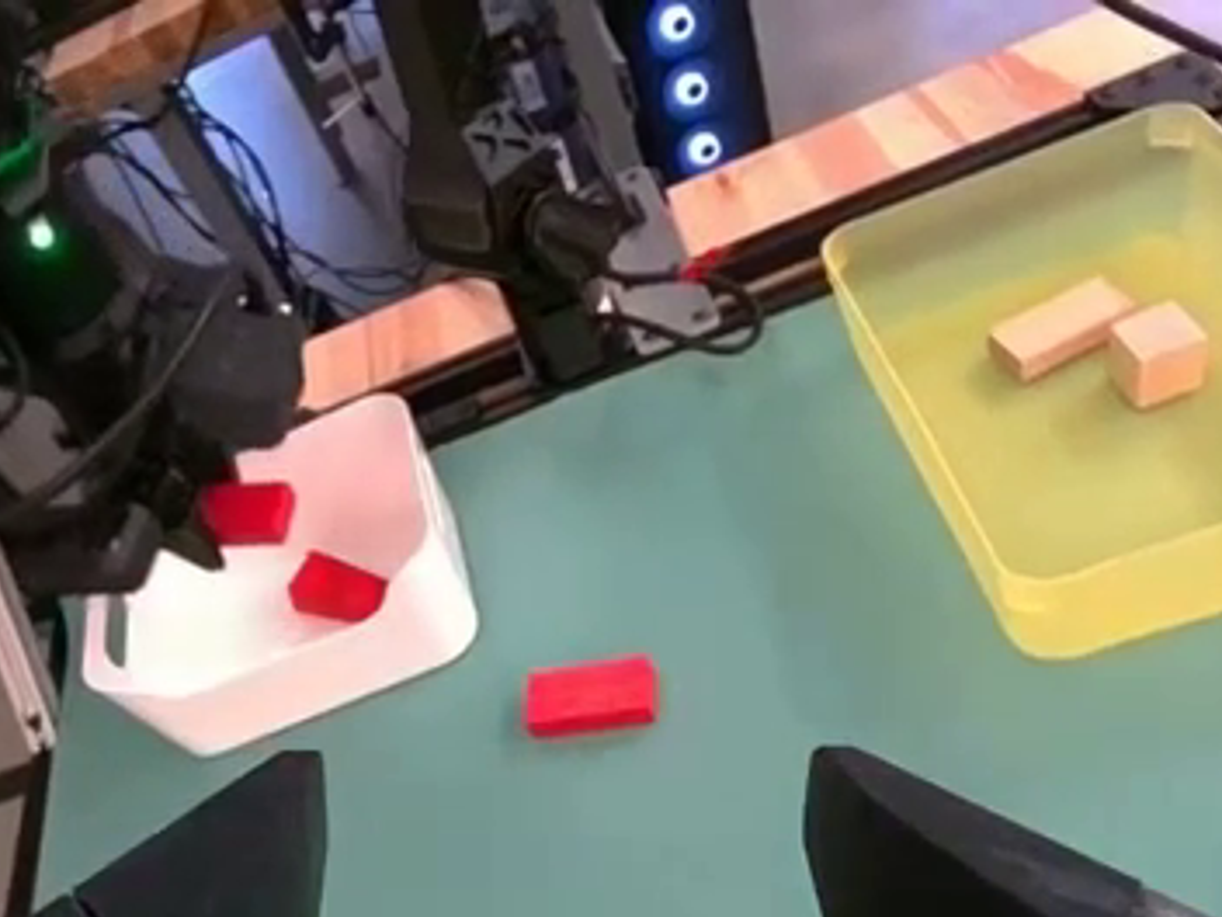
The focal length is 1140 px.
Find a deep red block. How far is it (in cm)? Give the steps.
Location: (588, 696)
Endpoints: (526, 706), (657, 687)
Span in the image = sqrt((657 - 526)**2 + (706 - 687)**2) = 132 px
Real span ~ 6.2 cm
Distance from the camera = focal length * real span / span in the image = 1140 * 6.2 / 132 = 53.5 cm
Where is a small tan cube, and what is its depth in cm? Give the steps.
Location: (1161, 345)
Endpoints: (1142, 314), (1176, 398)
Span in the image = sqrt((1176 - 1142)**2 + (398 - 314)**2) = 91 px
Real span ~ 4.1 cm
Distance from the camera = focal length * real span / span in the image = 1140 * 4.1 / 91 = 51.4 cm
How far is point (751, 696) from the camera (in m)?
0.515
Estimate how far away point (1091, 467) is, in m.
0.518
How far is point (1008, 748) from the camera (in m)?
0.455
